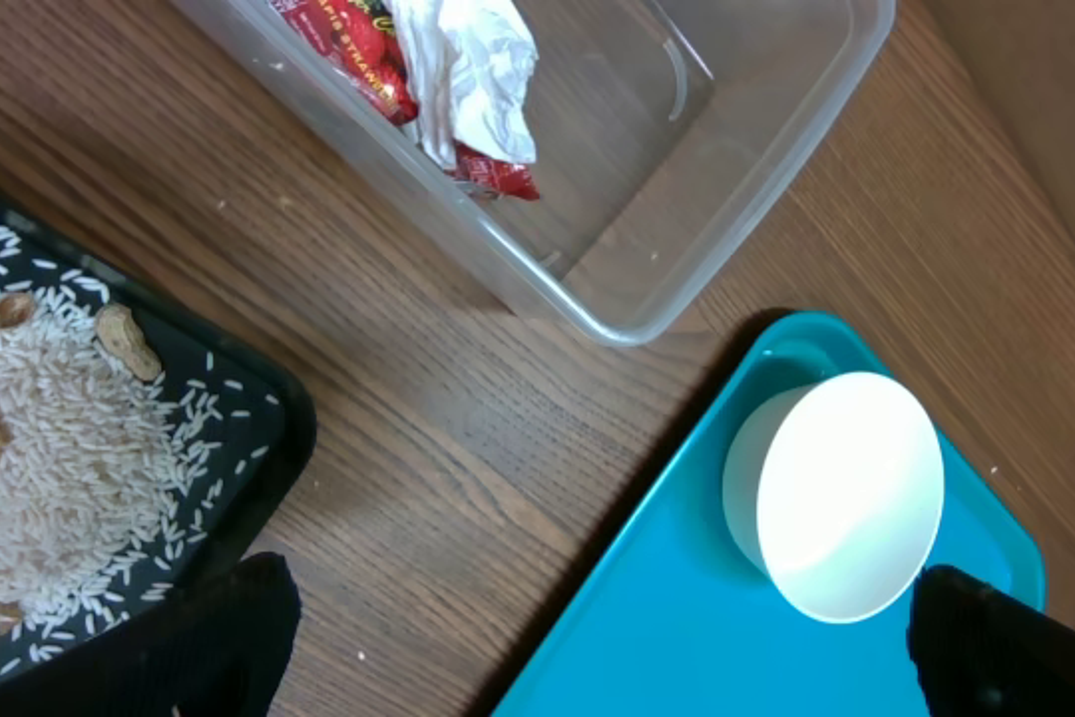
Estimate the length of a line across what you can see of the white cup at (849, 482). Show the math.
Actual size ≈ 11.4 cm
Opposite edges: (757, 567), (925, 414)
Size in the image = √((925 - 757)² + (567 - 414)²) = 227 px
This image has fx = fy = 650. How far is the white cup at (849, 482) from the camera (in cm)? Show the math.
Depth = focal length × actual size / size in the image = 650 × 11.4 / 227 = 32.6 cm
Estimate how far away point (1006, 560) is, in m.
0.430
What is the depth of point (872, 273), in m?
0.377
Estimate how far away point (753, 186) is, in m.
0.224
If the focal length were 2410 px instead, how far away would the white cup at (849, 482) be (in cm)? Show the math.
Depth = focal length × actual size / size in the image = 2410 × 11.4 / 227 = 121.0 cm
